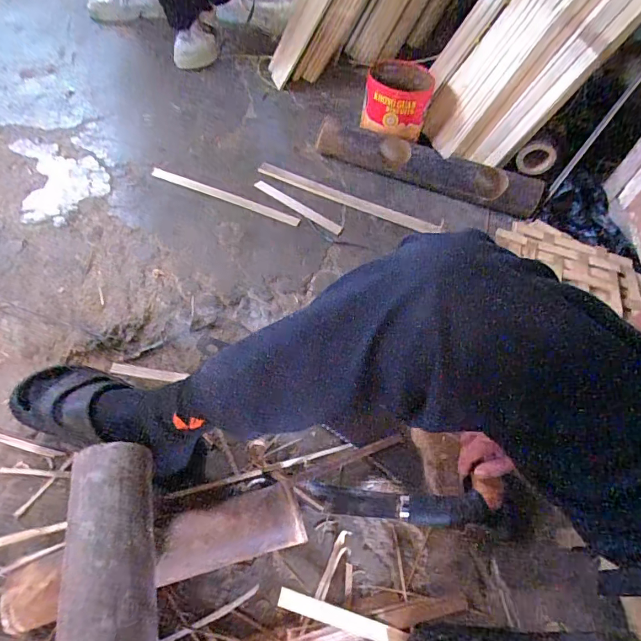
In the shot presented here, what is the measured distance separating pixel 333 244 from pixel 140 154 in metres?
0.497

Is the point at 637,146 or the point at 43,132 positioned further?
the point at 43,132

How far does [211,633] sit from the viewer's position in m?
0.449

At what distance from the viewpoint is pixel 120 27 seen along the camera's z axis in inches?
49.07

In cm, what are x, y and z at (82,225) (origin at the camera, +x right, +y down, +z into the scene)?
(-45.5, -18.2, 80.3)

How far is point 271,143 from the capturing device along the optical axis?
3.125ft

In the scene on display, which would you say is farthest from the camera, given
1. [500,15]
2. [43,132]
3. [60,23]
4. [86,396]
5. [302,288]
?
[60,23]

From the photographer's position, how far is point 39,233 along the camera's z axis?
2.556 feet

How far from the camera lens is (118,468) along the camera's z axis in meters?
0.442

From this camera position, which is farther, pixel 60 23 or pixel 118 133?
pixel 60 23

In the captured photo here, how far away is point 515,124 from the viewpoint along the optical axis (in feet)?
2.834

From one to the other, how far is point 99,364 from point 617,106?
1.027 metres

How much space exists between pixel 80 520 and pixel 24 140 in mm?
884

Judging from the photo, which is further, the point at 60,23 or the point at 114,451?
the point at 60,23

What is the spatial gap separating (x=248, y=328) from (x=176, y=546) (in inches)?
13.68

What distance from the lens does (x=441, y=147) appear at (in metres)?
0.958

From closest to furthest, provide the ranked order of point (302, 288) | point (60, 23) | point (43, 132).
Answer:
point (302, 288) → point (43, 132) → point (60, 23)

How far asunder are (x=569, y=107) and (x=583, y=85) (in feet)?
0.133

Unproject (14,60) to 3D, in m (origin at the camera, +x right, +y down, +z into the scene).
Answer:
(-0.800, -0.680, 1.099)

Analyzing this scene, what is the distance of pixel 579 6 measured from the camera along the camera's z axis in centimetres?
75.8

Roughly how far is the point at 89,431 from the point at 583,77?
3.349ft

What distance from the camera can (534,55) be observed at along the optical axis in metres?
0.815

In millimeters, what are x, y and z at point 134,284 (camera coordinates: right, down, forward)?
(-325, -62, 733)
